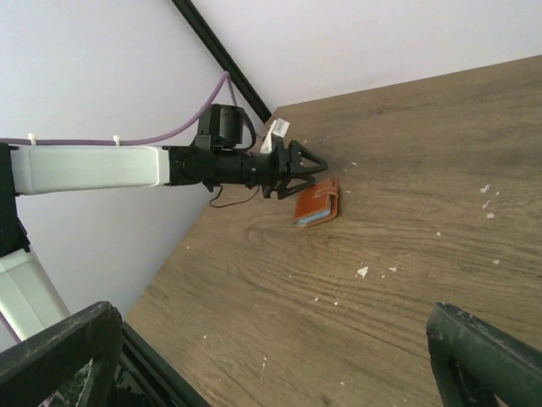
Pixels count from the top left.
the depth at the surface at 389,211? ~50.3 cm
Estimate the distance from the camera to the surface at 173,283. ~71.5 cm
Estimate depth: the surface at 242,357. ~48.7 cm
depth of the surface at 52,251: ~69.8 cm
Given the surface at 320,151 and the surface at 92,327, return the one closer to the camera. The surface at 92,327
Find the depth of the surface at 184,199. ~89.2 cm
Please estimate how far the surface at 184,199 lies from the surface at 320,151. ~39.7 cm
